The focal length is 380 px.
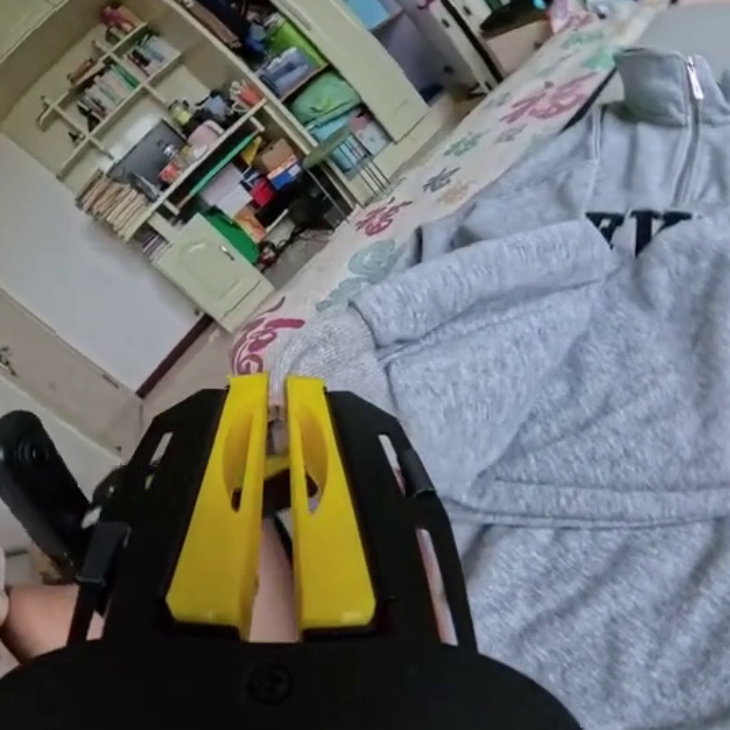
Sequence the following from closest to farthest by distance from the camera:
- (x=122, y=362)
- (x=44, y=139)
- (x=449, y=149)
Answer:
(x=449, y=149), (x=44, y=139), (x=122, y=362)

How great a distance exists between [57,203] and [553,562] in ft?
10.55

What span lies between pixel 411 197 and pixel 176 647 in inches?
31.62

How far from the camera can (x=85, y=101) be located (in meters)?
1.83

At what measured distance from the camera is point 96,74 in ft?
5.85

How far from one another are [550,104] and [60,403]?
8.377 feet

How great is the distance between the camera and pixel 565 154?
1.543 feet

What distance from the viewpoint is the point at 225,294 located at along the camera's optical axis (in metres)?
2.32

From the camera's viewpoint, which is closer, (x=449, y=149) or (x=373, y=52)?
(x=449, y=149)

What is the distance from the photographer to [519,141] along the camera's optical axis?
0.62 metres

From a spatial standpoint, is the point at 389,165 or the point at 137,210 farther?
the point at 389,165

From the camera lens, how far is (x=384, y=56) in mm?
2182

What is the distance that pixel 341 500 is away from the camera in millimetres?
79

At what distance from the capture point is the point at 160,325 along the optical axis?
2.77 meters

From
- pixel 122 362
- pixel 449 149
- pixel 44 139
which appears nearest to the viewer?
pixel 449 149

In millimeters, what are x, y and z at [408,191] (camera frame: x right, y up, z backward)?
(102, 361, -776)

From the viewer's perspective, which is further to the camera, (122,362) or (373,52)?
(122,362)

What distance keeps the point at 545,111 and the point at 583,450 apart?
72.3 cm

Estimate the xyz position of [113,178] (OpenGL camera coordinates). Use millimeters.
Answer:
(-1471, 1194, -1868)

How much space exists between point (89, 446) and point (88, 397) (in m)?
0.61

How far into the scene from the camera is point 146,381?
2880mm

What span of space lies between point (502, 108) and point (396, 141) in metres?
1.86

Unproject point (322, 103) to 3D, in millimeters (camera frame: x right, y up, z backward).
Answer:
(-193, 1705, -2196)
